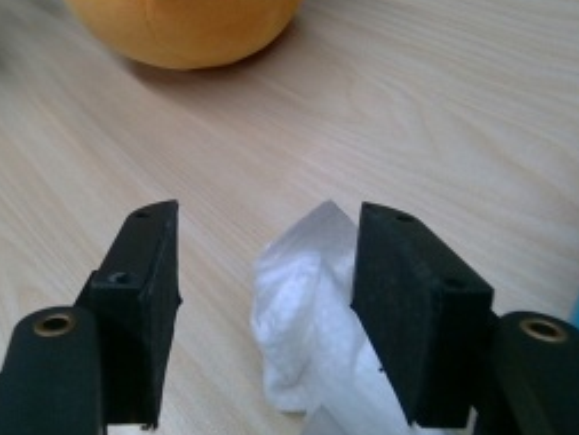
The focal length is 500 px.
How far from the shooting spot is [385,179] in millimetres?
210

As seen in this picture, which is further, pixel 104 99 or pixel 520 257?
pixel 104 99

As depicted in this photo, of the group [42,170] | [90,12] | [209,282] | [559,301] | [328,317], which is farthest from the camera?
[42,170]

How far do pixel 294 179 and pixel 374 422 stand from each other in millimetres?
111

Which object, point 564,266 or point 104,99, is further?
point 104,99

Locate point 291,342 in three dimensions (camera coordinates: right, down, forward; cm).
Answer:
(0.0, 3.7, 14.9)

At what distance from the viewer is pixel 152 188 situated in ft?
0.74

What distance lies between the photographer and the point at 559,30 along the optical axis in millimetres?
249

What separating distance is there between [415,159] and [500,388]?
158mm

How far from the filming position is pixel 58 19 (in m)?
0.34

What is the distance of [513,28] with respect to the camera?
0.26 m

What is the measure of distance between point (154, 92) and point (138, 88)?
0.043ft

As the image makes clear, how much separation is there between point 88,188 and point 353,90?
5.43 inches

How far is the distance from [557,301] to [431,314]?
0.393ft

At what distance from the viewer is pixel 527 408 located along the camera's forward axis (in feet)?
0.19

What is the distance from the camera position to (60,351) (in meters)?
0.06

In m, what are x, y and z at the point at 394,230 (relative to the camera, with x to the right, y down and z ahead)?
(0.017, 0.002, 0.087)

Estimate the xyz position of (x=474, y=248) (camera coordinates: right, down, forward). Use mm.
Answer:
(64, 11, 186)

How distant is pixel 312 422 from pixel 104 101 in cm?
21.0

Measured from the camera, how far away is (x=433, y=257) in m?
0.08

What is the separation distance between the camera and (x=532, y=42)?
0.25 metres

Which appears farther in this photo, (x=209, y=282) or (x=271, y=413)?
(x=209, y=282)

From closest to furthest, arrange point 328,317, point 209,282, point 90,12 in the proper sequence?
point 328,317 → point 209,282 → point 90,12
